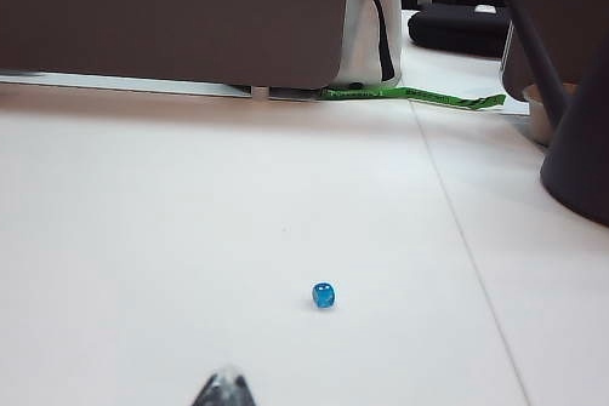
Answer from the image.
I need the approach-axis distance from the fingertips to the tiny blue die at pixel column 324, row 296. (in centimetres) 19.7
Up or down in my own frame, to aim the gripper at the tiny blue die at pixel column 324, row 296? down
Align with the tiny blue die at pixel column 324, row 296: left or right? right
